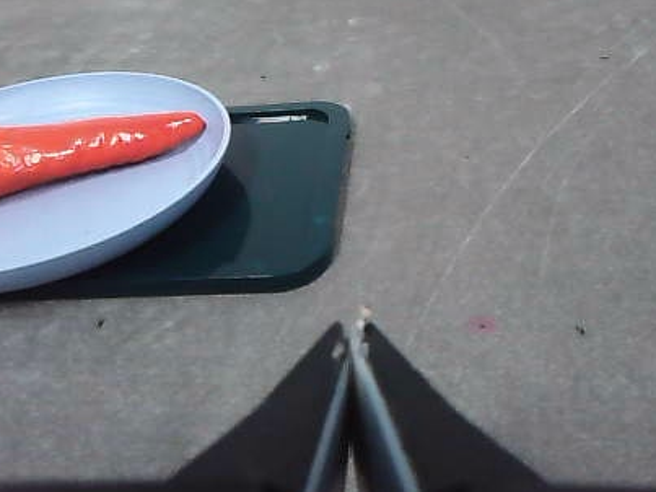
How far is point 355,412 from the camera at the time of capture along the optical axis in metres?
0.12

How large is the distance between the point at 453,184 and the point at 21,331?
0.21 meters

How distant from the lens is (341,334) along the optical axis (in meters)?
0.12

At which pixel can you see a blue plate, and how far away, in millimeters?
(31, 238), 363 millimeters

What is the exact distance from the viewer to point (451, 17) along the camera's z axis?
0.56m

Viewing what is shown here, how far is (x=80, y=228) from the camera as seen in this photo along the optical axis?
0.36 meters

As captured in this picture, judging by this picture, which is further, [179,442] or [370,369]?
[179,442]

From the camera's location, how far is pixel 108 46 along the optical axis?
0.58m

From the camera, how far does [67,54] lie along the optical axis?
0.58 meters

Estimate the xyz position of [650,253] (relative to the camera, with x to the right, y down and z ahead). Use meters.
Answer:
(0.140, 0.003, 0.317)

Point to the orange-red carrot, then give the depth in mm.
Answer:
(56, 157), 381 mm

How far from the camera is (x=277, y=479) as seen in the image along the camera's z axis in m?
0.08

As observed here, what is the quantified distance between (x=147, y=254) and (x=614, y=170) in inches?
9.30

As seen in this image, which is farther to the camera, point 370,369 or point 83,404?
point 83,404

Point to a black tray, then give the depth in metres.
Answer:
[282, 204], 0.371 metres

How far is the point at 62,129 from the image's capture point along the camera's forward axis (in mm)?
389

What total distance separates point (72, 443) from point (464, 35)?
39.0 centimetres

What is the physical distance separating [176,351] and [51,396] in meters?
0.05

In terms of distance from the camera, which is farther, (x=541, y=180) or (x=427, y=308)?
(x=541, y=180)

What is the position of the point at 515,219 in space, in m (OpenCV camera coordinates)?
(0.089, -0.013, 0.347)
